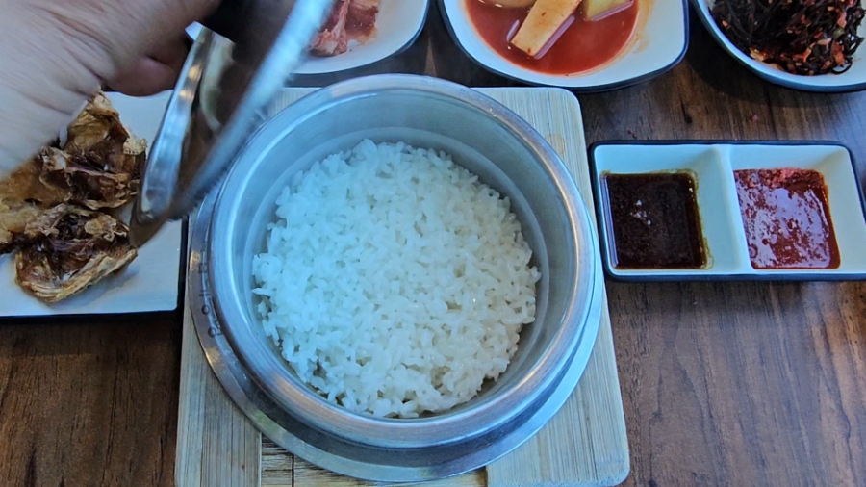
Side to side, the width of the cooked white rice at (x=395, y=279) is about 116mm.
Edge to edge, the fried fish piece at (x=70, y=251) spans 50mm.
